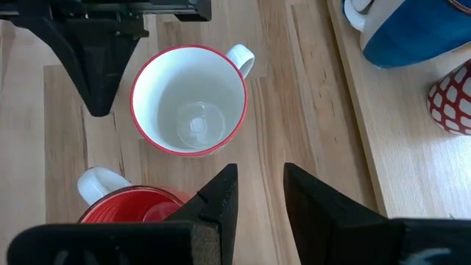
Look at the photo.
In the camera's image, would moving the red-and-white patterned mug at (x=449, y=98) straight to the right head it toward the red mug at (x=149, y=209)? No.
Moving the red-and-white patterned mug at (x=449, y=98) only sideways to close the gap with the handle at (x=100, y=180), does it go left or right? Left.
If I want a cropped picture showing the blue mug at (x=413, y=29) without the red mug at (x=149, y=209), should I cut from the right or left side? Left.
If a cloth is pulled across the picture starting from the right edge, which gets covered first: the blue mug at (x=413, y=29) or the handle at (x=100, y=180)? The blue mug.
